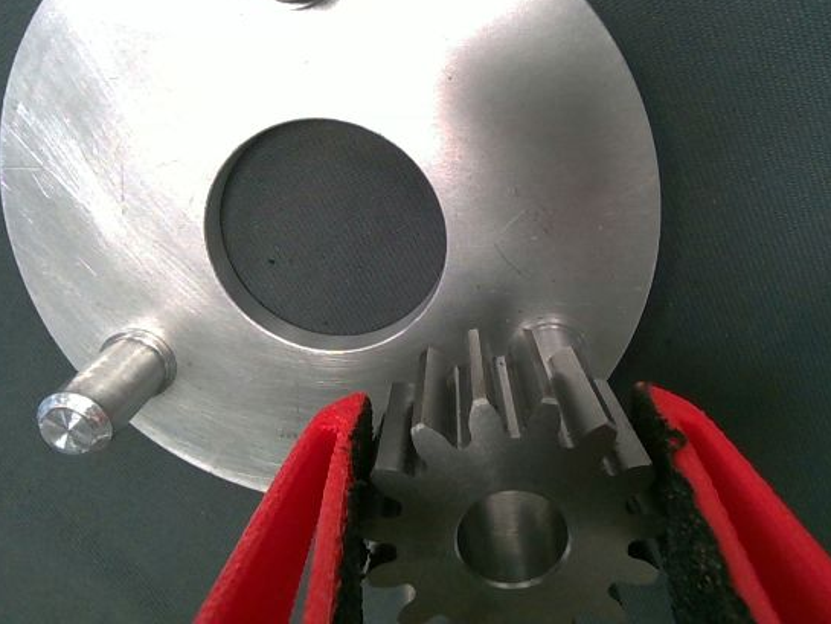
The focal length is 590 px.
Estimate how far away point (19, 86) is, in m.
0.113
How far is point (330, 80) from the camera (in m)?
0.110
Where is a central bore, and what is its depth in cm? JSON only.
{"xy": [511, 540], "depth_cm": 8.8}
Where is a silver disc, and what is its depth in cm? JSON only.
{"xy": [450, 43], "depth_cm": 10.7}
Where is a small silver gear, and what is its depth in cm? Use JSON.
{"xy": [514, 467], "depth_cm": 8.1}
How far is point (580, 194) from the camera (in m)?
0.117
